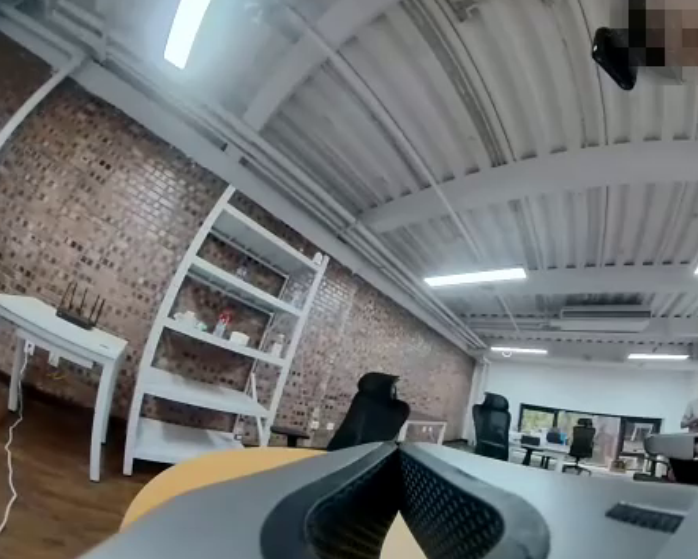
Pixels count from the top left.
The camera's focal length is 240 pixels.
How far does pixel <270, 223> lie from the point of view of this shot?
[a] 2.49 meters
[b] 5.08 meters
a
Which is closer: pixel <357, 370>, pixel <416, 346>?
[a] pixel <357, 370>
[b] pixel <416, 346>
a
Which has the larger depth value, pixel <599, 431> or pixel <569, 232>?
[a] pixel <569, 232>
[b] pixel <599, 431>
b
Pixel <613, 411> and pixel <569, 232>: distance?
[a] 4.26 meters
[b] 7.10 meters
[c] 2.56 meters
a
